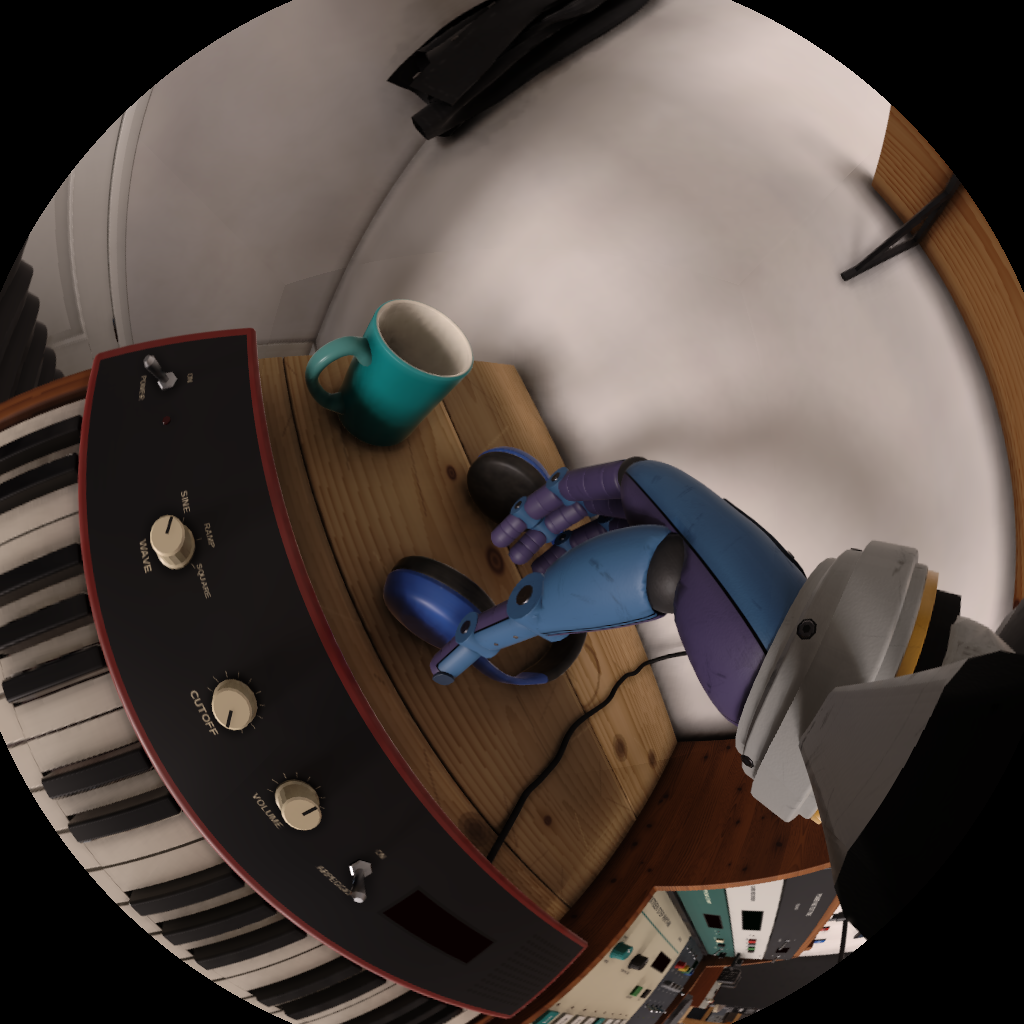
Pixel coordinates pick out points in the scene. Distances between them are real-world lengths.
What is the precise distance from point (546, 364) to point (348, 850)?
0.51 meters

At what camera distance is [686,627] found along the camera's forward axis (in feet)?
0.22

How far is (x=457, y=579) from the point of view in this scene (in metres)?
0.18

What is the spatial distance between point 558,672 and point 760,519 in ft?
0.88

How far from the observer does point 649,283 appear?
0.30 metres

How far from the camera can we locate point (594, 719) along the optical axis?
309mm

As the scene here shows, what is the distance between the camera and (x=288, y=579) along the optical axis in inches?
4.92

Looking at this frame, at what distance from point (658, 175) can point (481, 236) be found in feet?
1.00

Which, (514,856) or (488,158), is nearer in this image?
(514,856)

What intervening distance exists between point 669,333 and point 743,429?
134 mm

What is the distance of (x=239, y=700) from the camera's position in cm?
8.0

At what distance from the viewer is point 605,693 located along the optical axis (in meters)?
0.33

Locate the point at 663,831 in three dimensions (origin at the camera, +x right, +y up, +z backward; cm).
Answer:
(18.5, -39.1, -24.6)

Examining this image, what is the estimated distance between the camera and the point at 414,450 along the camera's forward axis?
283mm

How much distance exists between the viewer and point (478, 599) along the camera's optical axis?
0.612ft

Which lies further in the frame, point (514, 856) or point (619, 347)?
point (619, 347)

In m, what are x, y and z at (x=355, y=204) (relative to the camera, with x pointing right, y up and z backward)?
(-0.401, 0.788, -0.534)

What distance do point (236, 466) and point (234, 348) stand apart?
0.259 feet

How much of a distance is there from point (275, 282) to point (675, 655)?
1.25 metres

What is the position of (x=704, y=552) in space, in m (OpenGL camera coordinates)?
(0.046, -0.010, -0.071)

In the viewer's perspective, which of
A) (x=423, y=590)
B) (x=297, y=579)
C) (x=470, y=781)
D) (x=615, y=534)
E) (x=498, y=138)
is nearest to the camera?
(x=615, y=534)

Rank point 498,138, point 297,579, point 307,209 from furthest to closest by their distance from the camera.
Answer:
point 307,209 → point 498,138 → point 297,579

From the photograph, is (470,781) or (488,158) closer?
(470,781)
